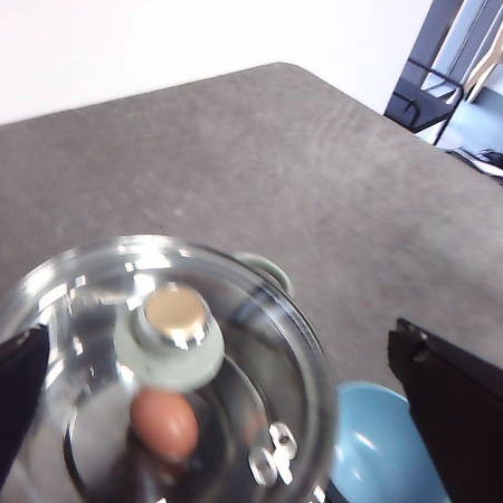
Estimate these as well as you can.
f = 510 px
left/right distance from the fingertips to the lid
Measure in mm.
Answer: 48 mm left
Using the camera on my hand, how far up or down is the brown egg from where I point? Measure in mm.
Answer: 201 mm down
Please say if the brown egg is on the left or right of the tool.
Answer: left
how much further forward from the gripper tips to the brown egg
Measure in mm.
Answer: 200 mm
